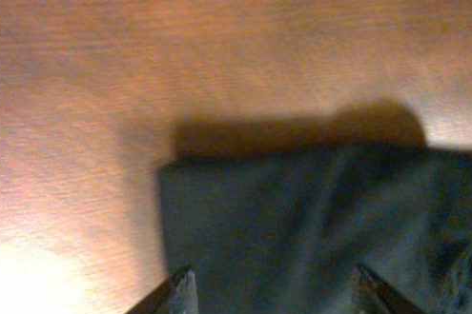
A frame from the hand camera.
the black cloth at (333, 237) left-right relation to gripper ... right
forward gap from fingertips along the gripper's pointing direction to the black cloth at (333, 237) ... 7.9 cm
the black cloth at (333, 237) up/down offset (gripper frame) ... 4.5 cm down
